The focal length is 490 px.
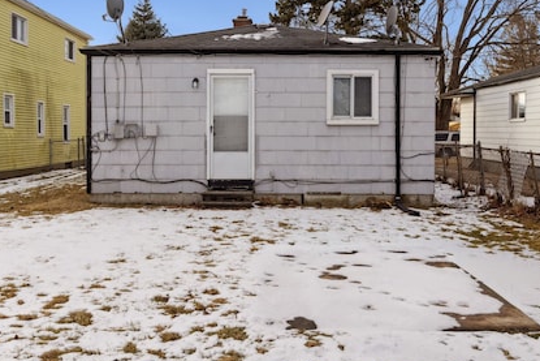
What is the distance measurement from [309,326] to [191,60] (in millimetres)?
6870

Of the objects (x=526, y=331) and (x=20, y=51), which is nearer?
(x=526, y=331)

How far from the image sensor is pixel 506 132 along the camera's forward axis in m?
16.9

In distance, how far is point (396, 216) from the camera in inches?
338

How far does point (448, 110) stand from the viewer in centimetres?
2686

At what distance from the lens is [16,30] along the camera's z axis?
1572 cm

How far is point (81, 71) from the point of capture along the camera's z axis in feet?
69.5

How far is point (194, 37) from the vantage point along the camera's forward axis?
10.7 metres

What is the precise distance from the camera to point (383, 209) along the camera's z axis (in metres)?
9.37

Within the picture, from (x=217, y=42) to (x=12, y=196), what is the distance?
19.1 ft

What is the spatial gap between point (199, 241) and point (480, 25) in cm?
2570

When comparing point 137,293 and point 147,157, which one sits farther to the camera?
point 147,157

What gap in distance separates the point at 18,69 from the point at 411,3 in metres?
20.7

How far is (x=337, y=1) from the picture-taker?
28044 millimetres

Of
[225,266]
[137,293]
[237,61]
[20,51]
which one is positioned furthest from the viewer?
[20,51]

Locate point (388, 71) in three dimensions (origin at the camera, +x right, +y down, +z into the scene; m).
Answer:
(2.29, -2.12, 9.51)

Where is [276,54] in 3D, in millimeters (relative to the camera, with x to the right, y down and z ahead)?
(124, -2459, 9472)

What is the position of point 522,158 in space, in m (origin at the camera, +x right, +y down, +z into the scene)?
(4.80, -0.43, 9.48)

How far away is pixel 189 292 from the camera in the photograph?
4.50 m

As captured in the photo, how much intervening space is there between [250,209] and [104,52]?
4.11 metres

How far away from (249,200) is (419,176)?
335 centimetres

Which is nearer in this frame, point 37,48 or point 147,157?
point 147,157

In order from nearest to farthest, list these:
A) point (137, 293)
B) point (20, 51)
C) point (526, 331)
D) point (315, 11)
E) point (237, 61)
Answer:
1. point (526, 331)
2. point (137, 293)
3. point (237, 61)
4. point (20, 51)
5. point (315, 11)
